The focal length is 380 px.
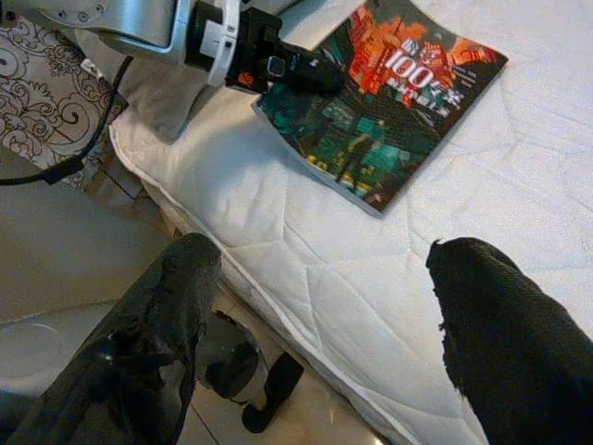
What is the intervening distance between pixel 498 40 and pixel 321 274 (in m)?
0.262

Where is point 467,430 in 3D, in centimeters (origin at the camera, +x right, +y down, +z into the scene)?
(10.1, 12.3, 21.7)

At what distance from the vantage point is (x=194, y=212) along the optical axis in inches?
15.95

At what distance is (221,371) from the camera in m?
0.485

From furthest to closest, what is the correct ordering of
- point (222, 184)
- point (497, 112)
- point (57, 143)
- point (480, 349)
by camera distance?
point (57, 143)
point (222, 184)
point (497, 112)
point (480, 349)

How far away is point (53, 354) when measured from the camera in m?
0.295

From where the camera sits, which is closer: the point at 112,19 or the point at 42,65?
the point at 112,19

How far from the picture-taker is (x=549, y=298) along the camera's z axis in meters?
0.069

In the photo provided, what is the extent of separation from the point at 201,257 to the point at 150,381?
0.032m

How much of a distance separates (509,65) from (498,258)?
0.303 m

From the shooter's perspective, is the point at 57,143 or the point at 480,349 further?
the point at 57,143

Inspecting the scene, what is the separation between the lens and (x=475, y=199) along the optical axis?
26.3cm

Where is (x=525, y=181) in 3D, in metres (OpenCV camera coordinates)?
(0.161, -0.026, 0.259)

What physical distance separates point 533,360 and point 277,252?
0.887ft

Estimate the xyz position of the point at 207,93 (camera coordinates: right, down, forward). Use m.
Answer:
(-0.108, -0.154, 0.455)

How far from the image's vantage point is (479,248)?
0.085 meters

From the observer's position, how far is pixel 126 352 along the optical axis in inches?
2.37

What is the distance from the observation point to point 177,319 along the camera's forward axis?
0.229 feet

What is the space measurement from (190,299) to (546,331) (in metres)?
0.066

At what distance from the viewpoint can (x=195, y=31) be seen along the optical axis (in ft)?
0.867

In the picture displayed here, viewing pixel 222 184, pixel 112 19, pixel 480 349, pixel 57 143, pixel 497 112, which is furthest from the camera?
pixel 57 143

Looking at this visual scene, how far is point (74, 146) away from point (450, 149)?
0.462 metres

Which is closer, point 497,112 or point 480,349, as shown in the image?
point 480,349
